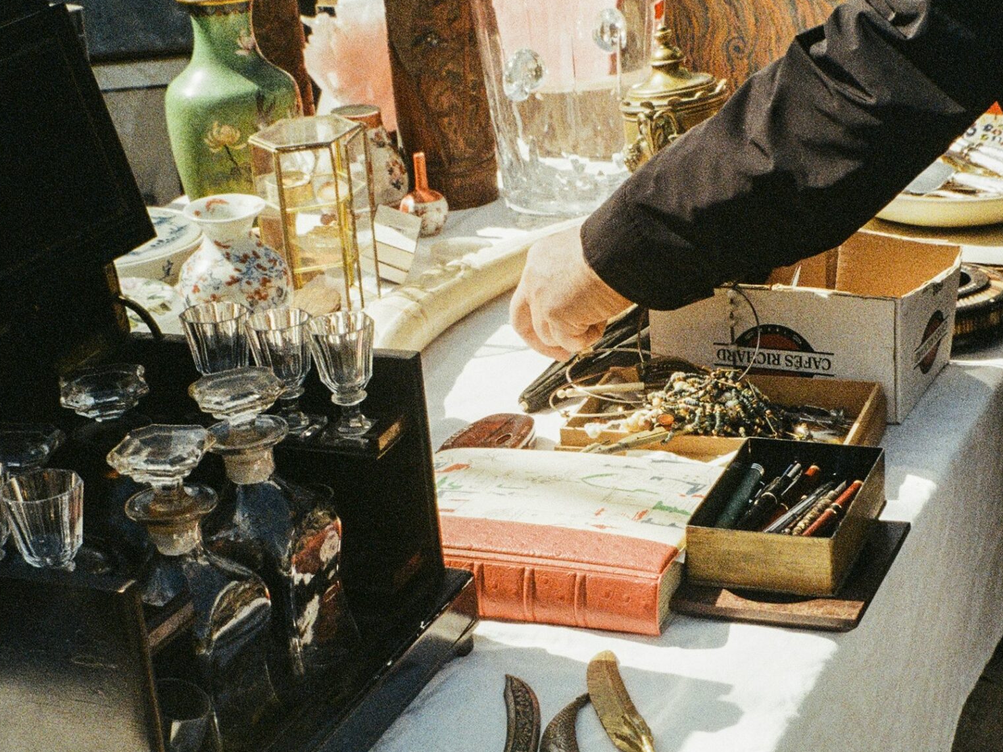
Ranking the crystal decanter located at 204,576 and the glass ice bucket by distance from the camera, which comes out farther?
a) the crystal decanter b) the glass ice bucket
b) the glass ice bucket

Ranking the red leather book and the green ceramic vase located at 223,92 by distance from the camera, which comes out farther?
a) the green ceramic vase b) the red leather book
a) the green ceramic vase

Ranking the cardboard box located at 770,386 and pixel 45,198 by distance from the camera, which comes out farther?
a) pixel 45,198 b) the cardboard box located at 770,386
b) the cardboard box located at 770,386

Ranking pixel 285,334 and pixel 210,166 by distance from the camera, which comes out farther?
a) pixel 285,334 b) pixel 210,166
b) pixel 210,166

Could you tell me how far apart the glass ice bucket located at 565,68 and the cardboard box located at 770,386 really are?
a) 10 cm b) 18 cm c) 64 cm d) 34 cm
c) 64 cm

